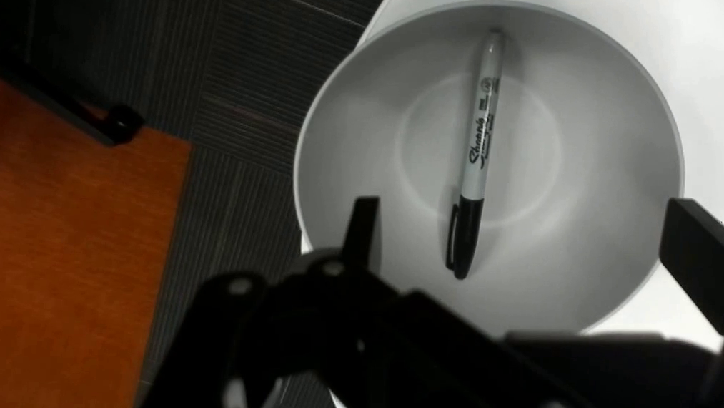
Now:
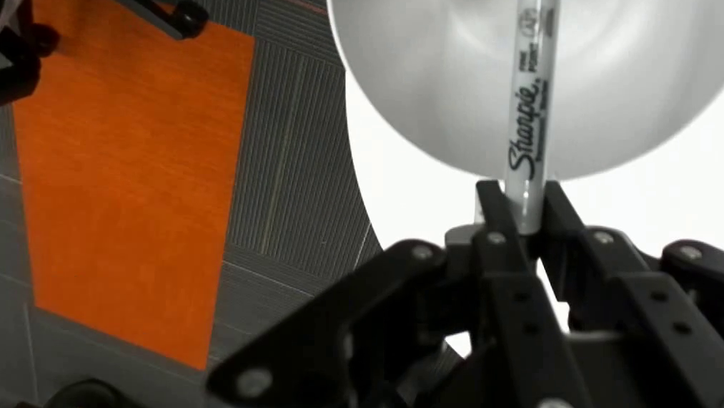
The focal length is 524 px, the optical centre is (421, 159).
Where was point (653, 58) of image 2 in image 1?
[592, 231]
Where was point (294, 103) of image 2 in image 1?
[229, 209]
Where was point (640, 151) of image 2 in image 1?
[588, 325]
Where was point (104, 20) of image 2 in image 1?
[27, 123]
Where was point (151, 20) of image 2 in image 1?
[81, 127]
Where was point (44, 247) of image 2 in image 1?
out of view
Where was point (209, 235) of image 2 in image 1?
[125, 350]
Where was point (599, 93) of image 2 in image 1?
[546, 258]
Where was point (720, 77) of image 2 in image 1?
[654, 261]
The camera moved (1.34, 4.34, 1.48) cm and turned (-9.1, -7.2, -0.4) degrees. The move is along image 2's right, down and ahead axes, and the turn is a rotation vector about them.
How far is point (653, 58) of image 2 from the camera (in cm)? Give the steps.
In image 1: (592, 231)
Lens distortion: small
Corrected for the turn = (592, 231) rotated by (9.1, 7.2, 0.4) degrees = (666, 150)
Parallax in y = 150 - 58 = 92 px
Pixels from centre = 150 - 159 = -9 px
Depth = (focal length · move down - pixels from centre · move ahead) / parallax = (524 · 4.34 - (-9) · 1.48) / 92 = (2274.16 - (-13.32)) / 92 = 2287.48 / 92 = 24.9 cm
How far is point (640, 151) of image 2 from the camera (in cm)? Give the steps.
In image 1: (588, 325)
Lens distortion: small
Corrected for the turn = (588, 325) rotated by (9.1, 7.2, 0.4) degrees = (655, 244)
Parallax in y = 244 - 151 = 93 px
Pixels from centre = 244 - 159 = 85 px
Depth = (focal length · move down - pixels from centre · move ahead) / parallax = (524 · 4.34 - 85 · 1.48) / 93 = (2274.16 - 125.8) / 93 = 2148.36 / 93 = 23.1 cm
